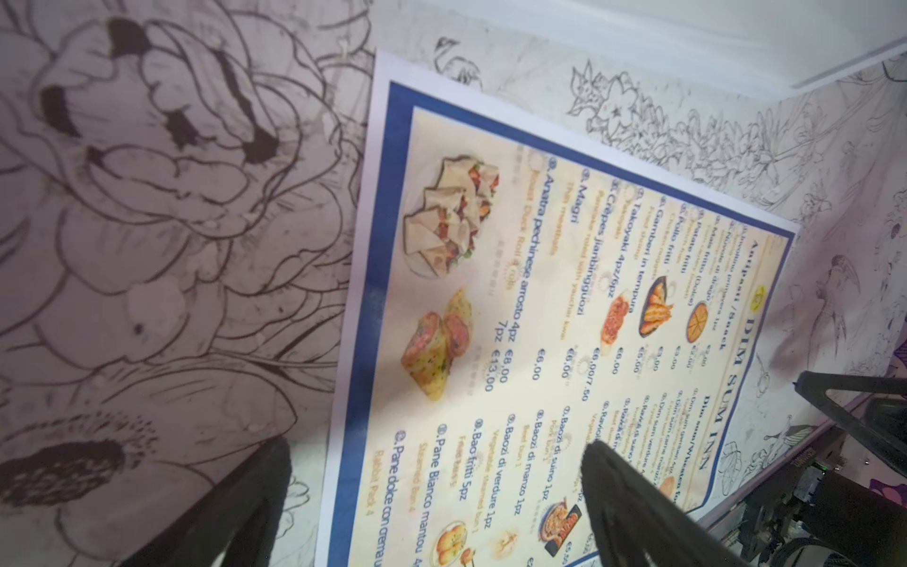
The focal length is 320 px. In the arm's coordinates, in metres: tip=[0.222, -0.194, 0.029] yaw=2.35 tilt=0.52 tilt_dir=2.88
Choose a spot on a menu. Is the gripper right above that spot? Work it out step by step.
Menu: pixel (562, 286)
Where the gripper would land: (411, 415)
Error right in the picture ~ 0.068 m
Error up in the picture ~ 0.037 m
Picture right, in the arm's axes = (cos(yaw), sin(yaw)) = (cos(2.35), sin(2.35)) = (-0.703, 0.711)
Picture up, in the arm's axes = (-sin(yaw), cos(yaw)) = (-0.711, -0.703)
Move = error right * picture right + error up * picture up = 0.068 * (-0.703, 0.711) + 0.037 * (-0.711, -0.703) = (-0.074, 0.022) m
Target = tip + move = (0.222, -0.194) + (-0.074, 0.022) = (0.148, -0.172) m
Length of the move = sqrt((-0.074)**2 + 0.022**2) = 0.077 m
Lined up (within 0.02 m)? 0.077 >= 0.02, so no
